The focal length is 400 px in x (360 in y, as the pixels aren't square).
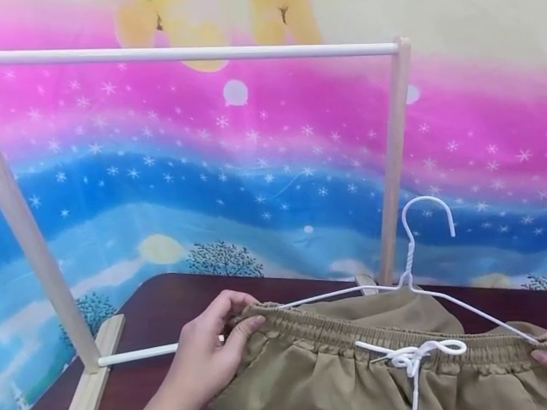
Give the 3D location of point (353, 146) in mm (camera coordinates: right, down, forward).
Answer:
(120, -98, 599)

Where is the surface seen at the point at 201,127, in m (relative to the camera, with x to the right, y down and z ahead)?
(-0.100, -0.122, 0.606)

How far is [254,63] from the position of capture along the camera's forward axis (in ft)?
1.945

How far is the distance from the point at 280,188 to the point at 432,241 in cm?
26.3

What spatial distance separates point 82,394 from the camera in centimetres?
55.8

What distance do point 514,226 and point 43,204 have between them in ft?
2.166

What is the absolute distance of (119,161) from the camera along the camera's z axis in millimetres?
693

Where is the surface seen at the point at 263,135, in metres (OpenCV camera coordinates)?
(-0.013, -0.115, 0.622)

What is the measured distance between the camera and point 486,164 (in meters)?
0.507

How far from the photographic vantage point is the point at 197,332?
0.406 metres

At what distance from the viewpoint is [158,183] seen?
0.712 meters

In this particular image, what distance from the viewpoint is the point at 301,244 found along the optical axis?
0.703 meters

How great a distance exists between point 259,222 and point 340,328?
1.005ft

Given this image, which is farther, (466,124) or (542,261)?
(542,261)

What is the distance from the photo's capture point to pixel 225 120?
594 mm

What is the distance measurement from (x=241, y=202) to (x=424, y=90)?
33.7cm

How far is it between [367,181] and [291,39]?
0.811 ft

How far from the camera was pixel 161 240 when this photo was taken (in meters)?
0.771

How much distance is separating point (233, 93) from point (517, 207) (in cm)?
44.4
